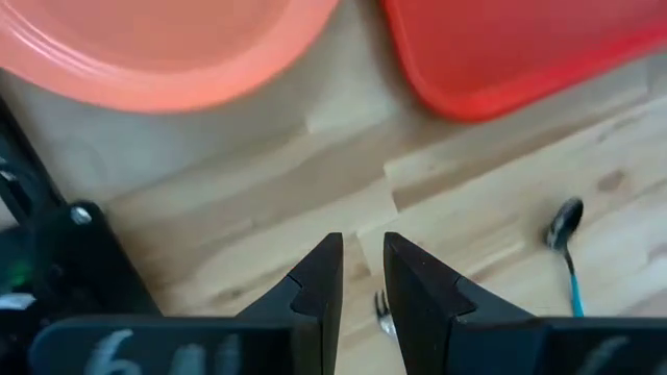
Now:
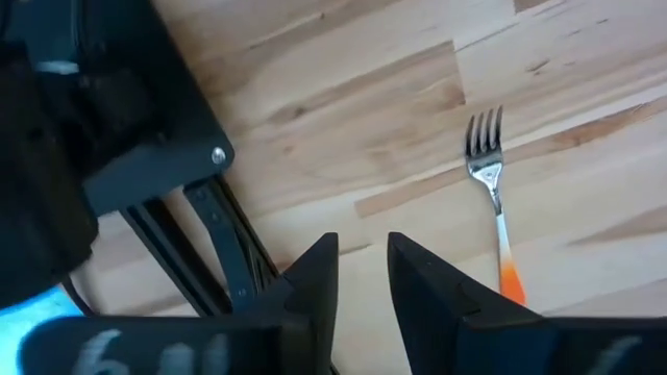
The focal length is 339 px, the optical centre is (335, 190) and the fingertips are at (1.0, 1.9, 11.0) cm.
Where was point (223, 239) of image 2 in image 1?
out of view
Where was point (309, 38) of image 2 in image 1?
[241, 238]
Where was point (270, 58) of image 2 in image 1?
[209, 255]
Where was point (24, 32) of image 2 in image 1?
out of view
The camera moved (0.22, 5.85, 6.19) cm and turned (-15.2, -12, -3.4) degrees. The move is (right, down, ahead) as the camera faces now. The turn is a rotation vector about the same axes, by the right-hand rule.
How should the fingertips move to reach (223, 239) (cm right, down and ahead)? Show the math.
In image 1: out of view, so can't triangulate
Depth by eye ~ 24.5 cm
Right of the camera = (x - centre x) * depth / focal length = (223 - 335) * 24.5 / 339 = -8.1 cm
Down from the camera = (y - centre y) * depth / focal length = (239 - 190) * 24.5 / 339 = 3.5 cm
From the fingertips = (right, down, depth) - fingertips = (-8.1, 3.5, 24.5) - (1.0, 1.9, 11.0) = (-9.1, 1.6, 13.5) cm
Between the fingers? no
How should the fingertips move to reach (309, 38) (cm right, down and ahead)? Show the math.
In image 1: (241, 238)
Lens distortion: small
Corrected for the turn = (241, 238) rotated by (15.2, 12, 3.4) degrees = (315, 144)
Shift in y = 144 - 38 = 106 px
Pixels from centre = 144 - 190 = -46 px
Depth = (focal length * move down - pixels from centre * move ahead) / shift = (339 * 5.85 - (-46) * 6.19) / 106 = (1983.15 - (-284.74)) / 106 = 2267.89 / 106 = 21.4 cm
Right of the camera ~ -1.7 cm
Down from the camera ~ -9.7 cm
From the fingertips = (right, down, depth) - fingertips = (-1.7, -9.7, 21.4) - (1.0, 1.9, 11.0) = (-2.7, -11.6, 10.4) cm
Between the fingers? no
